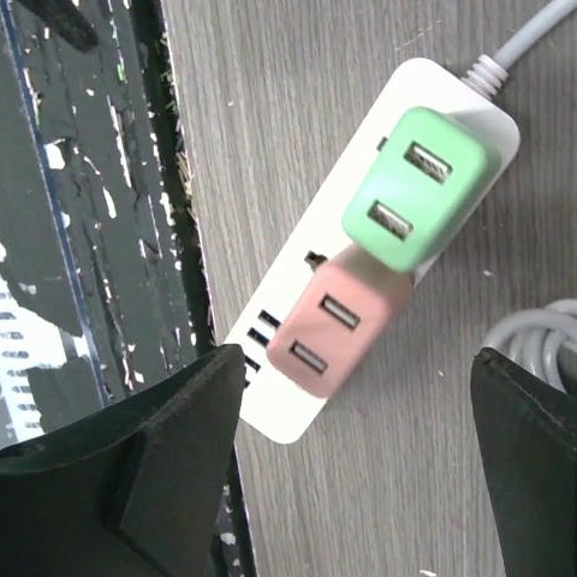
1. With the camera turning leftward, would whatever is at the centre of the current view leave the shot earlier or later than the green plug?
Later.
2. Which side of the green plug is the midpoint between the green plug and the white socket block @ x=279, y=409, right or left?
Left.
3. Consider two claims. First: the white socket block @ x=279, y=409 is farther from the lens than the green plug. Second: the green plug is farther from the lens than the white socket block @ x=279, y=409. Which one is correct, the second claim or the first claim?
The first claim.
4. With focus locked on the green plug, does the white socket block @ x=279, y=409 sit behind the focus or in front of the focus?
Behind the focus.
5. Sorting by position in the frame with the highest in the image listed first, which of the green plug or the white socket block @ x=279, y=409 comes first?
The green plug.
